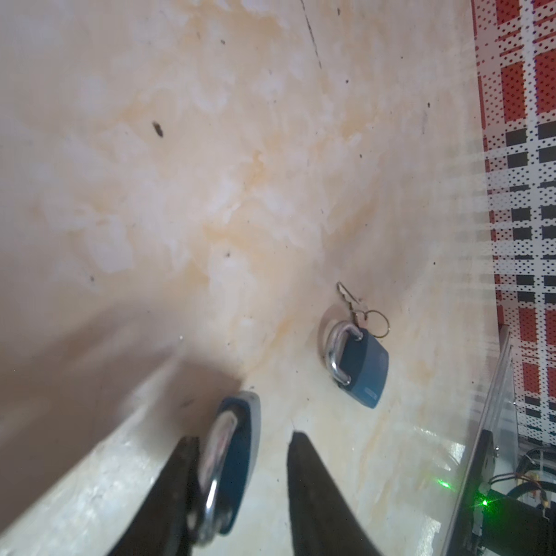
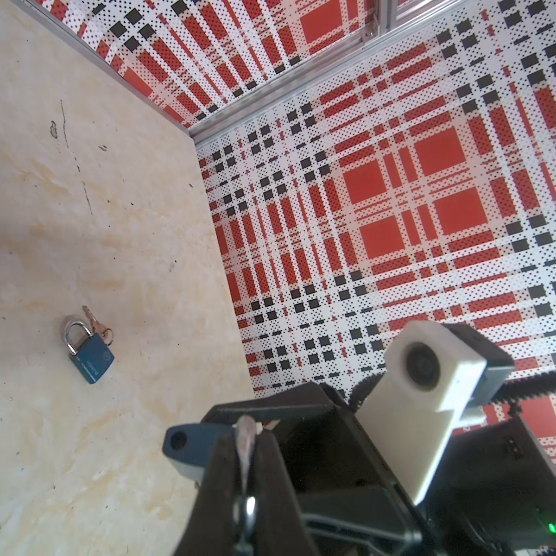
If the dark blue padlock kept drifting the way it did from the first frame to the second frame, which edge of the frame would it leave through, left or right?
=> left
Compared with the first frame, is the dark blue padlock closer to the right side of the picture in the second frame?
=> no
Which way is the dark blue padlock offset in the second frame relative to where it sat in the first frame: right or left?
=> left
